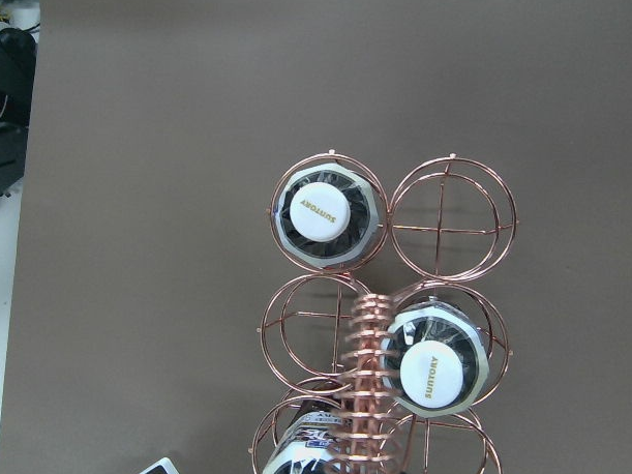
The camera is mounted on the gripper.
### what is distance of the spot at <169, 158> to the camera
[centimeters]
48.5 centimeters

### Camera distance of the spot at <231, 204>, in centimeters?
47.8 centimeters

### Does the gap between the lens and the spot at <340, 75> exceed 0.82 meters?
nope

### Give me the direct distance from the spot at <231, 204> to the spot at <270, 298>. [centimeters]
10.1 centimeters

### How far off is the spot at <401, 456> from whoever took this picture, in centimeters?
45.4 centimeters

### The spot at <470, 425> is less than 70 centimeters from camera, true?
yep

